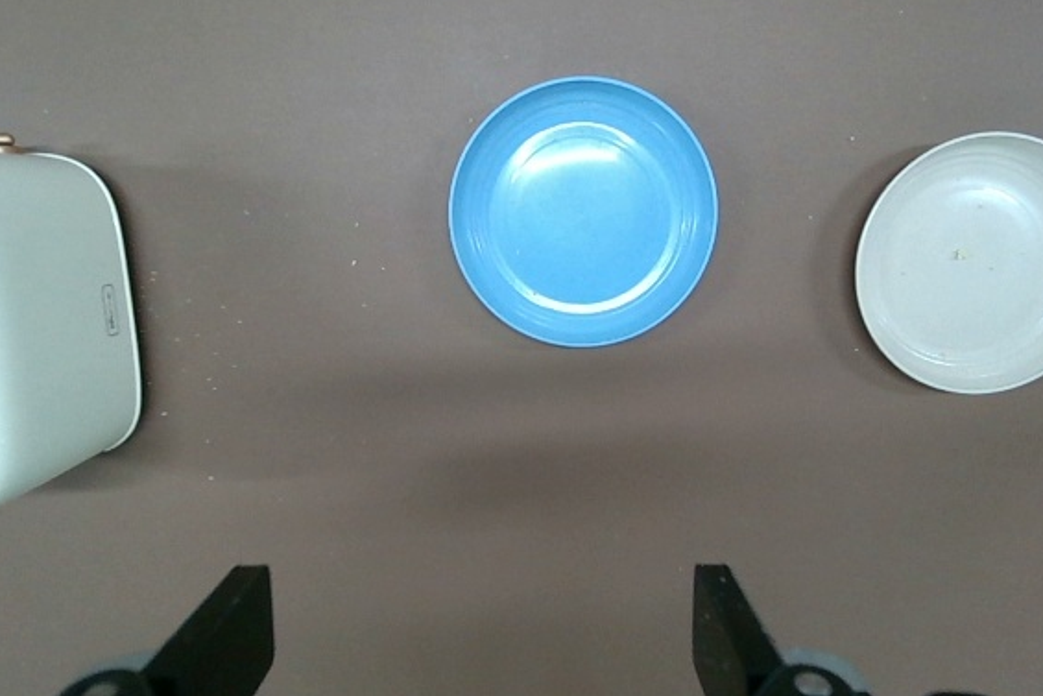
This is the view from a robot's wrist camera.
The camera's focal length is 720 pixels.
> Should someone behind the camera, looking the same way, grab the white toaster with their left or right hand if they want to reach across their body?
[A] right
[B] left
[A]
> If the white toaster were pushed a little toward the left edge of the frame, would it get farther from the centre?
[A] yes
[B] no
[A]
